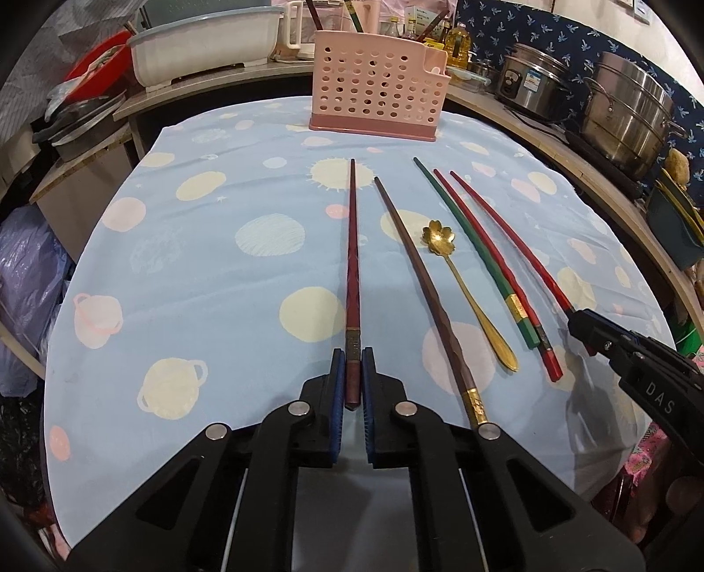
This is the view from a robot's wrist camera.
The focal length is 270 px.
### Range to the maroon chopstick @ (353, 246) (millimetres)?
177 mm

### Does the point at (534, 196) or the brown chopstick @ (421, 281) sit farther from the camera?
the point at (534, 196)

### How far back is the point at (387, 137) relative to the gold spoon @ (466, 286), as seen by the camera (millimetres)?
156 mm

